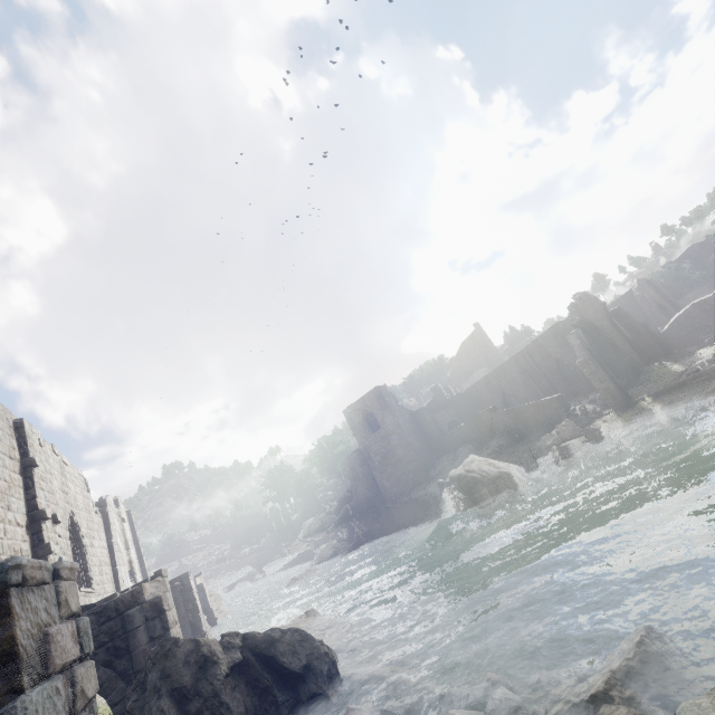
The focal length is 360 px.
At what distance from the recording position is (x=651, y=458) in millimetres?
16391

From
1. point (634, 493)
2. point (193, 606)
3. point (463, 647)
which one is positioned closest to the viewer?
point (463, 647)

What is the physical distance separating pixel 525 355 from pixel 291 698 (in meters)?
36.9

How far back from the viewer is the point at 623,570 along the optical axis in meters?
9.52

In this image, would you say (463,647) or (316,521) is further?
(316,521)

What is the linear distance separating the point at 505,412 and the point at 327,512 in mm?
28666

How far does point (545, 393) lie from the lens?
37000 mm

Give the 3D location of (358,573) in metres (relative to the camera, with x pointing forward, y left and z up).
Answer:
(24.27, -0.04, -14.67)

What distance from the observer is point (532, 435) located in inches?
1107

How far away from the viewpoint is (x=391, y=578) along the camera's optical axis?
19.1 m

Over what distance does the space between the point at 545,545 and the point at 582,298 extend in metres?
21.1

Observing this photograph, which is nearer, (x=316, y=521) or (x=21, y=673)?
(x=21, y=673)

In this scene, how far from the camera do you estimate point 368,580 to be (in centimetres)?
2109

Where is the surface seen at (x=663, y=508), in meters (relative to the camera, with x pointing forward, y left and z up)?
(11.70, -10.00, -4.95)

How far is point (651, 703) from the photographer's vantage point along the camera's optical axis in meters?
4.60

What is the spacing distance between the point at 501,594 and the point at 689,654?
248 inches

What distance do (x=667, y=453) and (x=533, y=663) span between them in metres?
13.8

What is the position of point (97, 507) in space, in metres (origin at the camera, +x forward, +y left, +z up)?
(19.09, 13.87, -8.03)

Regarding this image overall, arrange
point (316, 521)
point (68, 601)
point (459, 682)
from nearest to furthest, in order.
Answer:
point (68, 601) → point (459, 682) → point (316, 521)

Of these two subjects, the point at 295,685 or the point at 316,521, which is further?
the point at 316,521

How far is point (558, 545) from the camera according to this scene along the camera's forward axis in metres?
13.5

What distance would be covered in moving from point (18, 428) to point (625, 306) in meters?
48.7

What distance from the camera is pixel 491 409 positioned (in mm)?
31812
